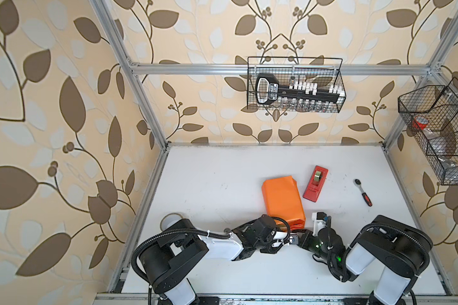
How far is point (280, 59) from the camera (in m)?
0.92
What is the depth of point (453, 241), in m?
0.85
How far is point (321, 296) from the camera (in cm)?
78.5
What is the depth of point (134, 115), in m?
1.05
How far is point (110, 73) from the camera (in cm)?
85.3
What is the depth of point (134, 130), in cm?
101.8
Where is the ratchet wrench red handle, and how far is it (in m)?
(357, 181), 1.060 m
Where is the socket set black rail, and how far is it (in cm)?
(300, 95), 85.5 cm
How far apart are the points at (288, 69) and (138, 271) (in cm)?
82.0
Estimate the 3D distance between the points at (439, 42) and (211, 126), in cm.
98.6
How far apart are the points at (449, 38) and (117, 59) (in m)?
1.21
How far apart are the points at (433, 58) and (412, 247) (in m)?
0.79
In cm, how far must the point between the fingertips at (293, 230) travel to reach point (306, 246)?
10.4
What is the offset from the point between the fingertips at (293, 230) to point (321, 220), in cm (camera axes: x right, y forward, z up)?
8.6, -8.1, 5.7
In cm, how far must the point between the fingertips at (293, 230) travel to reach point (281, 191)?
16.4
